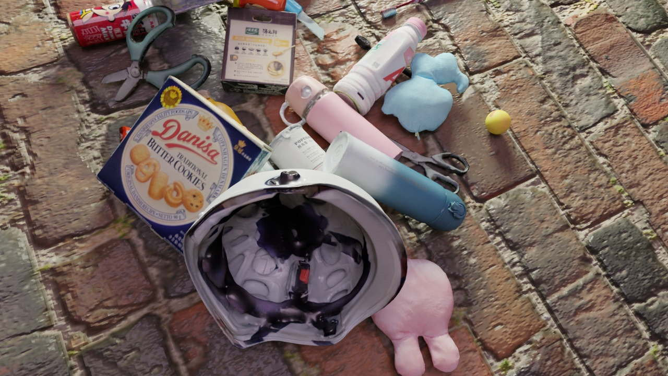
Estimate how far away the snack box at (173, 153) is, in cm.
65.7
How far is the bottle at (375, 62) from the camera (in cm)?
78.7
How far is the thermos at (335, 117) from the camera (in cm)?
74.4
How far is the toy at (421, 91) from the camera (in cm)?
79.5
